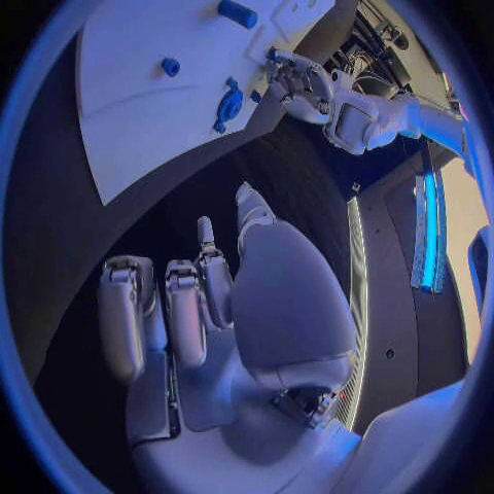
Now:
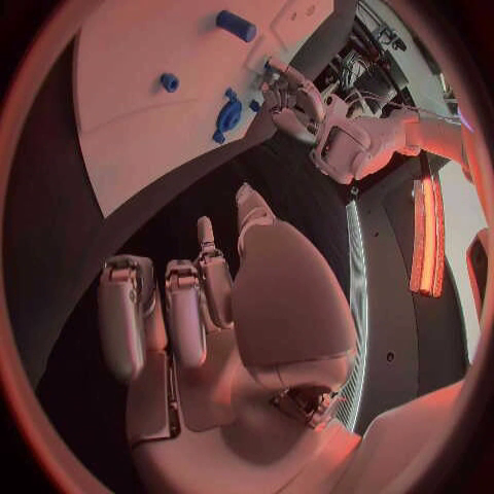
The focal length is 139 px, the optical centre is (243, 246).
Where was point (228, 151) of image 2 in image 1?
[229, 142]
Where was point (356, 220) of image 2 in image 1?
[357, 217]
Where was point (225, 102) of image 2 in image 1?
[226, 91]
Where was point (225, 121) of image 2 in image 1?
[226, 111]
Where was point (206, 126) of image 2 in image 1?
[207, 114]
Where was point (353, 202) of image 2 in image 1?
[354, 198]
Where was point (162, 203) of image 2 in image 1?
[161, 193]
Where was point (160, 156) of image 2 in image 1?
[160, 144]
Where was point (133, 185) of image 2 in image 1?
[132, 172]
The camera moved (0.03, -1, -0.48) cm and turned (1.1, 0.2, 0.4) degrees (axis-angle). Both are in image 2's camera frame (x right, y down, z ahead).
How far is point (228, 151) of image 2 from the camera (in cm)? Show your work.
Same point in image 1: (229, 142)
Lens distortion: too large to triangulate
Estimated depth ≈ 40.4 cm
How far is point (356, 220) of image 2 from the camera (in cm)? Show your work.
Same point in image 1: (357, 217)
Lens distortion: too large to triangulate
Estimated depth ≈ 191.3 cm
